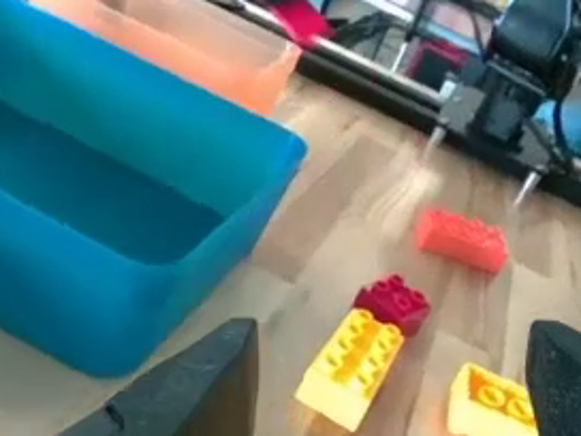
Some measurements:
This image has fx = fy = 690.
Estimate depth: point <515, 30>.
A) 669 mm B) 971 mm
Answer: A) 669 mm
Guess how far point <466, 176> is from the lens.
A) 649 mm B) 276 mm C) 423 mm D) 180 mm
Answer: A) 649 mm
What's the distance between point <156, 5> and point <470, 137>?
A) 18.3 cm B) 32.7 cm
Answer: B) 32.7 cm
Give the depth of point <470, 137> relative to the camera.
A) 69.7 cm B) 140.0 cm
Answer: A) 69.7 cm
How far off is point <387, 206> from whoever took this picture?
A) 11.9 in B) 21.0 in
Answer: B) 21.0 in
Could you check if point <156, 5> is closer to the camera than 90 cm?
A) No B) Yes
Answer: B) Yes
